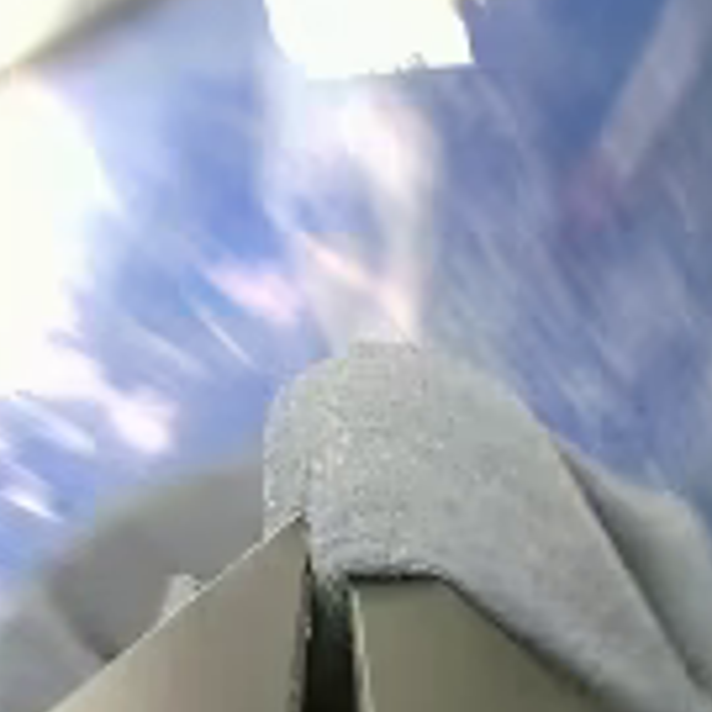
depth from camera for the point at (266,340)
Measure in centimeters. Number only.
67.0

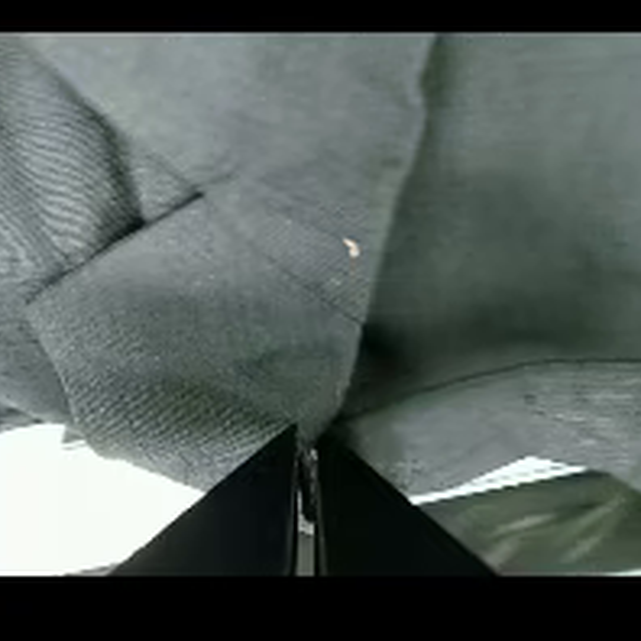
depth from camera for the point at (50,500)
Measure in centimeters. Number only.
21.6

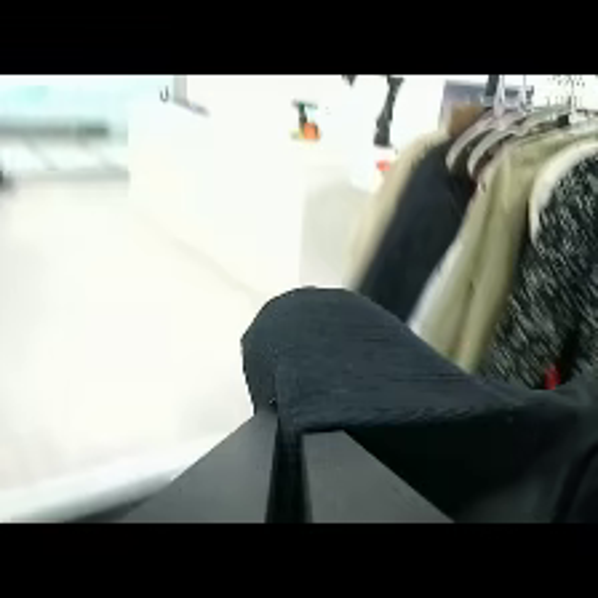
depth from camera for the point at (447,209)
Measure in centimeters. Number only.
97.8

